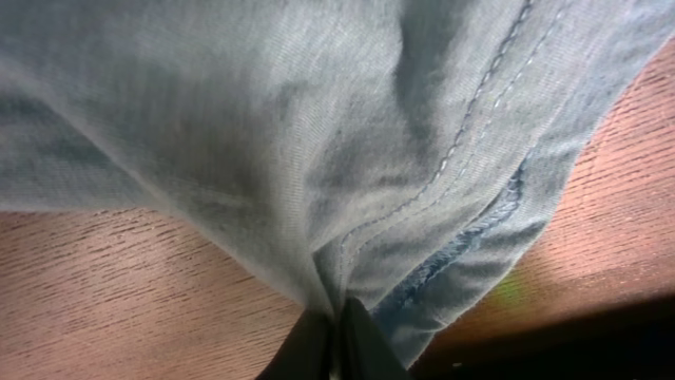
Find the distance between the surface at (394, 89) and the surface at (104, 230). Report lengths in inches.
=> 3.4 inches
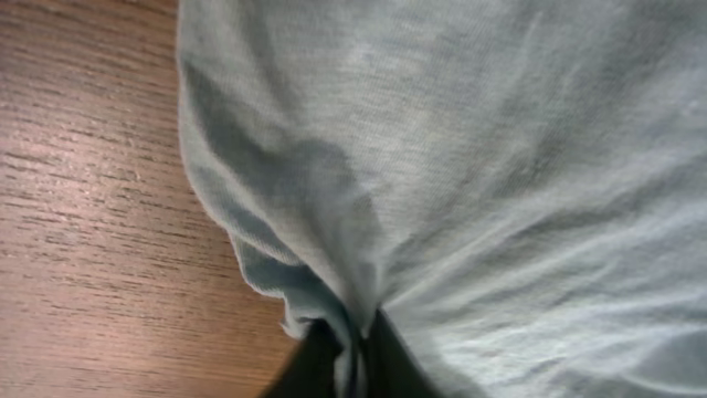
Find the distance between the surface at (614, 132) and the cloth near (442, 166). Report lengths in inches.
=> 1.4 inches
